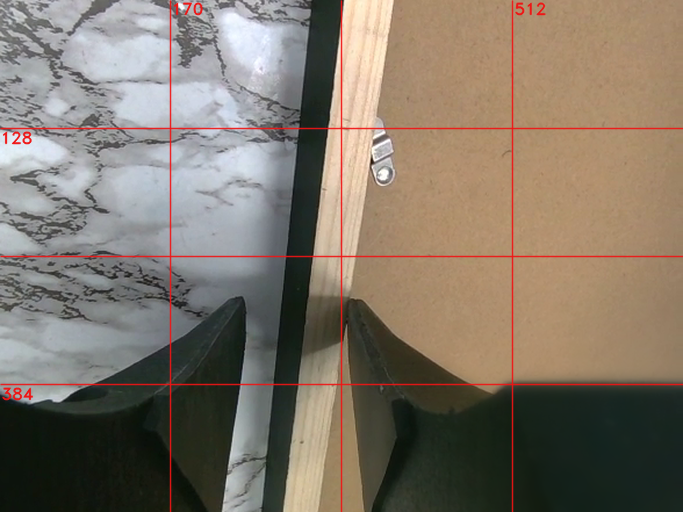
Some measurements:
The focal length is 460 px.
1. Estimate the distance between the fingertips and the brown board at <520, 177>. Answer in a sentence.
The gap between the jaw tips and the brown board at <520, 177> is about 4.0 in.
